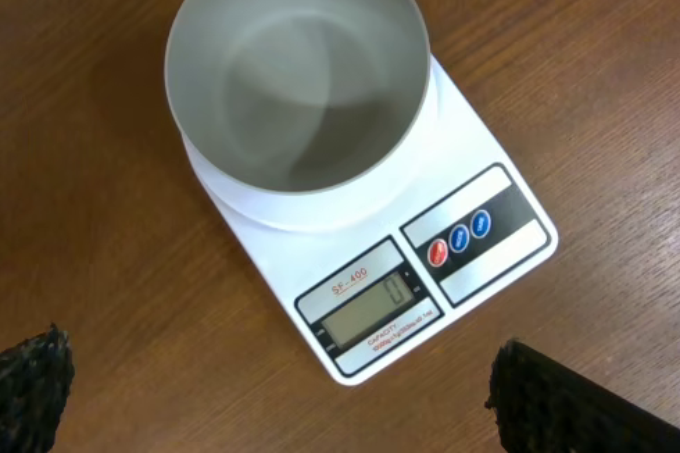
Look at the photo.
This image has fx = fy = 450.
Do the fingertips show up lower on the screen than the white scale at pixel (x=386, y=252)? yes
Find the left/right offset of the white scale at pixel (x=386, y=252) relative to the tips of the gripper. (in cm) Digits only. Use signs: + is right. 5.5
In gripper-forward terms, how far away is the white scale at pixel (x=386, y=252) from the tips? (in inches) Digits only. 5.8
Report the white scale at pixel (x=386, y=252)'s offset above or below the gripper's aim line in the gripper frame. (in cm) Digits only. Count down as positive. 6.5
